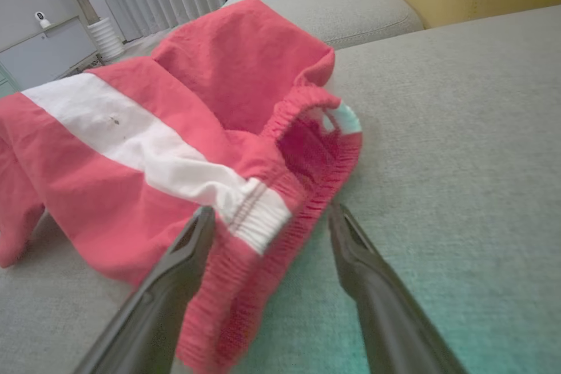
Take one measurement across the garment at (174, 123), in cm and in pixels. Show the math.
True size ≈ 19.0 cm
Edges: (91, 265), (247, 0)
Size in the image = √((247 - 91)² + (265 - 0)²) = 308 px
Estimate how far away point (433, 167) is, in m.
0.149
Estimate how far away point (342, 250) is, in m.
0.087
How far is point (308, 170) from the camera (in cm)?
16.0
